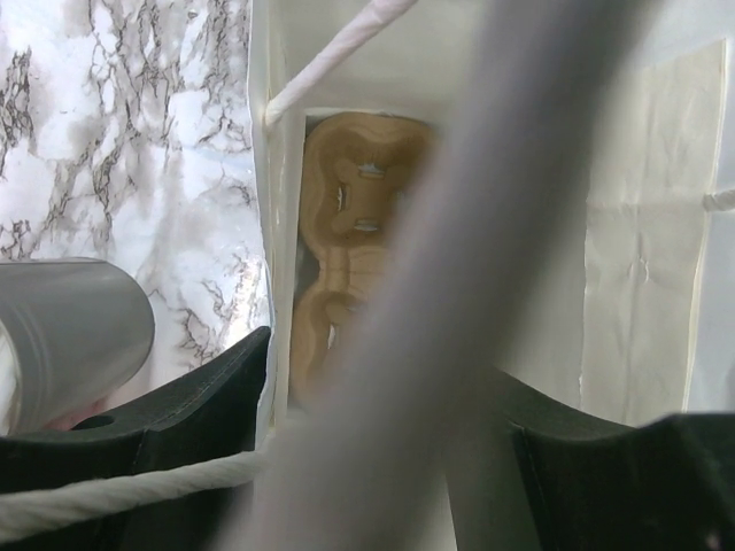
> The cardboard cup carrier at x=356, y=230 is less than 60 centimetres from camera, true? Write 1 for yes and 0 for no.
1
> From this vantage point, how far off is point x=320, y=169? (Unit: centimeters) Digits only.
31.3
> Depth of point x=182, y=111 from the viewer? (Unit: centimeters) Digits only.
33.8
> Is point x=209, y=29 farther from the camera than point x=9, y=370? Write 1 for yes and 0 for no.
1
